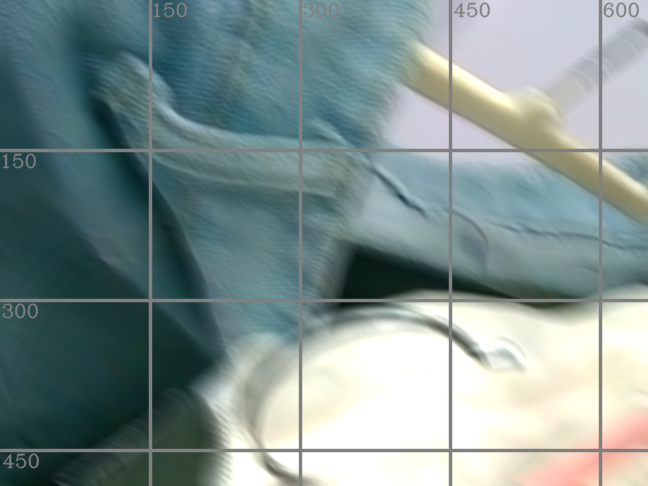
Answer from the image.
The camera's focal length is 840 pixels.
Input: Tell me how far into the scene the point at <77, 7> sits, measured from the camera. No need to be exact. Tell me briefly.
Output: Depth: 0.16 metres.
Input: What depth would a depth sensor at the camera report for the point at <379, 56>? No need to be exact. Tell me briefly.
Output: I'd estimate 0.18 metres.
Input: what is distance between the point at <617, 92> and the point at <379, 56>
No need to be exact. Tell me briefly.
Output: Looks like 0.77 metres.
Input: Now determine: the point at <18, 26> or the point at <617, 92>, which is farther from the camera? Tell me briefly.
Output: It would be the point at <617, 92>.
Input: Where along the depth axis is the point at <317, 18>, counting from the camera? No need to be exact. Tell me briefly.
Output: It's 0.17 metres away.
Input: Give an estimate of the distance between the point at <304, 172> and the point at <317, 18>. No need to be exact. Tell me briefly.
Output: The distance is about 0.03 metres.
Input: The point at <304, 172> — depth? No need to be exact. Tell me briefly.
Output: 0.18 metres.
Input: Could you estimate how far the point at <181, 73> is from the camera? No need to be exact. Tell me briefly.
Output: I'd estimate 0.17 metres.
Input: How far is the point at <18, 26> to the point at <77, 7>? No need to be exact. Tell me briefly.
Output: About 0.01 metres, straight-line.
